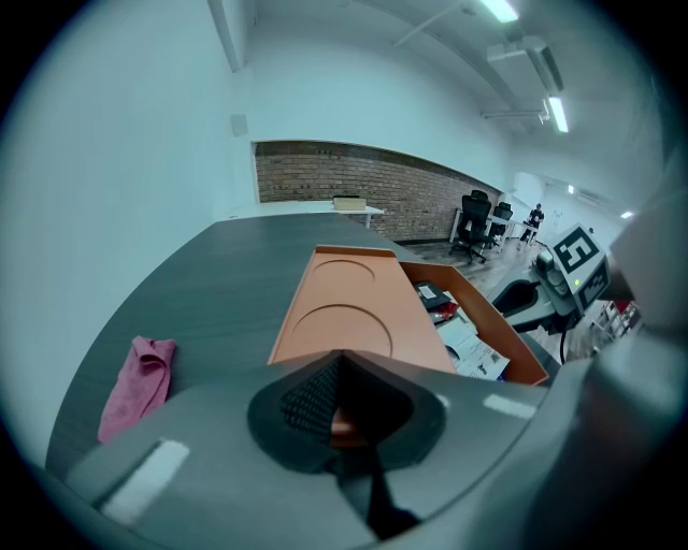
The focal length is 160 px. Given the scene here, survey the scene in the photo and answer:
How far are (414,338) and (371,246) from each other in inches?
15.83

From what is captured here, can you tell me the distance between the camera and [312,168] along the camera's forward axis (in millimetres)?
1599

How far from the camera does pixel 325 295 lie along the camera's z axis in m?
0.170

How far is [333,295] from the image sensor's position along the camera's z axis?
0.171 meters

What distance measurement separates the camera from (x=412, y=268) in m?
0.274

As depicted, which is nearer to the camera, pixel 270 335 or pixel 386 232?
pixel 270 335

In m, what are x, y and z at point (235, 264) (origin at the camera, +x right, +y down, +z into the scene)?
(-0.265, -0.021, 0.374)

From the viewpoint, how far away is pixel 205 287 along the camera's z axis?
28.5cm

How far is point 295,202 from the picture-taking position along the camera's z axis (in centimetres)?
144.6

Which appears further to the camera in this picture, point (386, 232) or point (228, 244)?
point (386, 232)

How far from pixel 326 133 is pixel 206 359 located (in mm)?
1945

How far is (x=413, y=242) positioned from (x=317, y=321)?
2.845 m

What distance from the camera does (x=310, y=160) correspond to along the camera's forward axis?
5.085ft

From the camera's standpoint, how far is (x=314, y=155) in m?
1.534

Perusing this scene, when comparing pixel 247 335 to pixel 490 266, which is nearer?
pixel 247 335

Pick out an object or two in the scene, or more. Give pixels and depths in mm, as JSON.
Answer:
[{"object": "orange box", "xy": [341, 322], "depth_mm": 141}]

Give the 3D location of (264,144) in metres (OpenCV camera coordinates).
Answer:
(-0.761, -1.308, 1.312)

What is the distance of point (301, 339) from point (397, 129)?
2356mm
